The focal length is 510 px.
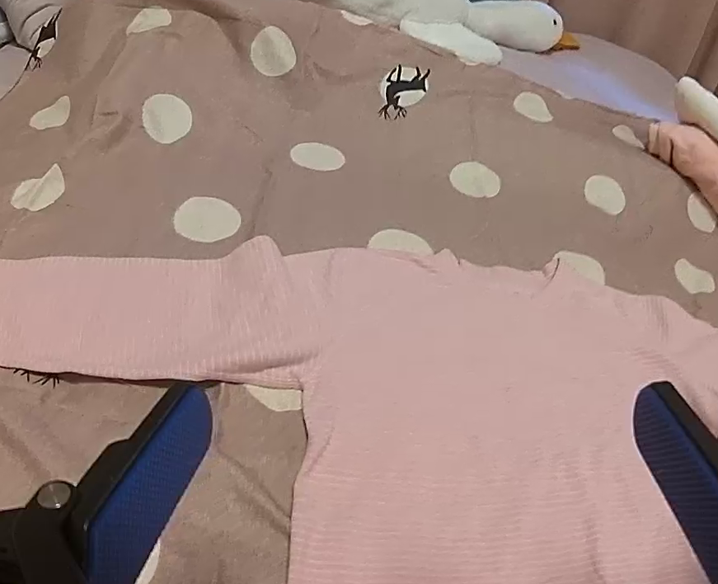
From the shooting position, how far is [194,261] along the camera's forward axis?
0.432m

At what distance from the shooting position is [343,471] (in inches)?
12.23

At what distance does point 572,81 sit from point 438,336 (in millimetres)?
803

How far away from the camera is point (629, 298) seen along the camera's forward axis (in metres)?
0.508

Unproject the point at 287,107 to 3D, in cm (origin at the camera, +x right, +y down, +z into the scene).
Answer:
(-10.1, -24.4, 64.5)

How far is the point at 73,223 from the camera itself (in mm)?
432

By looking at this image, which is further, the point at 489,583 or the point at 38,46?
the point at 38,46

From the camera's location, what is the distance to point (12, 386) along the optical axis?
11.55 inches

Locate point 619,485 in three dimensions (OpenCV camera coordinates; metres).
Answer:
(0.190, 0.152, 0.327)

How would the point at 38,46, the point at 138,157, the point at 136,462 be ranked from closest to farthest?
the point at 136,462 → the point at 138,157 → the point at 38,46

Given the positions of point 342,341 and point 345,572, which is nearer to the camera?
point 345,572

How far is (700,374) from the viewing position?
423 millimetres

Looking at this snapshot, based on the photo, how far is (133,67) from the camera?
562 mm

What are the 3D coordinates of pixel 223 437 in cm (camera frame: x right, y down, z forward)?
(-9.0, 9.5, 31.5)

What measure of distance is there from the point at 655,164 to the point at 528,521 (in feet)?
2.104

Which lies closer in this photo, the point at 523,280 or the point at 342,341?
the point at 342,341

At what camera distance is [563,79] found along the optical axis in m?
0.925

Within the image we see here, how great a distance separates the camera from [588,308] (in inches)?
18.90

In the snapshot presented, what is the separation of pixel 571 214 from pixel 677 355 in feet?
0.812

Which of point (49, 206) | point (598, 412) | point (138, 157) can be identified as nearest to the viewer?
point (598, 412)

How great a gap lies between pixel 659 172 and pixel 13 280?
857 millimetres

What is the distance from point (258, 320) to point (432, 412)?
146mm

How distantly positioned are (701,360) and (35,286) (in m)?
0.642
